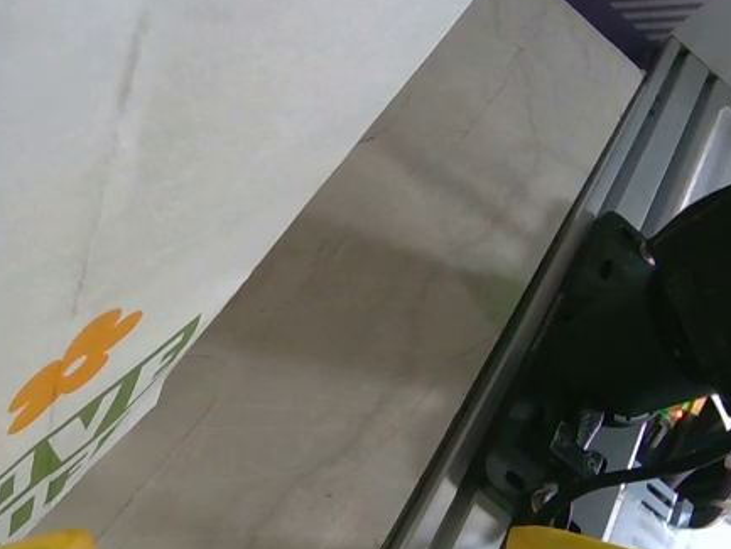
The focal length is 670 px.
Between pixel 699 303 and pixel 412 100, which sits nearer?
pixel 699 303

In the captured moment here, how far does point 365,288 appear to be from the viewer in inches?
12.63

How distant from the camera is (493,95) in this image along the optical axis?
423 millimetres

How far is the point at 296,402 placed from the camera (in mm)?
280

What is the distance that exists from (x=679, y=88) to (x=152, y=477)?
47.7 centimetres

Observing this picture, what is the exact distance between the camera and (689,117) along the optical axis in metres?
0.523

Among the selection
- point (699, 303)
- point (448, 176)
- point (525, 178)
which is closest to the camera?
point (699, 303)

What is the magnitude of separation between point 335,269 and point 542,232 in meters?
0.140

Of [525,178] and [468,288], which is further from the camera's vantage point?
[525,178]

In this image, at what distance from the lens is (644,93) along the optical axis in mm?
506

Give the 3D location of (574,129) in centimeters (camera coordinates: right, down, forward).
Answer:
(13.3, -9.3, 44.8)

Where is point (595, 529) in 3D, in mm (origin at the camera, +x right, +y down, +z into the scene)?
(109, 121, 320)

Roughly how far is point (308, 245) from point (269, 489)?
0.115 m

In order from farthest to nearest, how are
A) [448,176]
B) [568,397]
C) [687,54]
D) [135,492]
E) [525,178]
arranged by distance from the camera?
[687,54] > [525,178] > [448,176] > [568,397] > [135,492]

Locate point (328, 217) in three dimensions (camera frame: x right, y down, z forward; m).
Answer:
(-0.019, -0.028, 0.328)

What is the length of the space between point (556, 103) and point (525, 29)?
0.060 m

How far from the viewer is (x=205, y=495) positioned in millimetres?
246

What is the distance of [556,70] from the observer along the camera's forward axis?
0.465m

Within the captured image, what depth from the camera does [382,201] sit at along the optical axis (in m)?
0.348

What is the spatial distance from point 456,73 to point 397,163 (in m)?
0.090

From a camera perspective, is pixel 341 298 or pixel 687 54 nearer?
pixel 341 298

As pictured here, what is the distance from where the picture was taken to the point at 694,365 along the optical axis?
0.280m

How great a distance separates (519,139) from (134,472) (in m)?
0.297
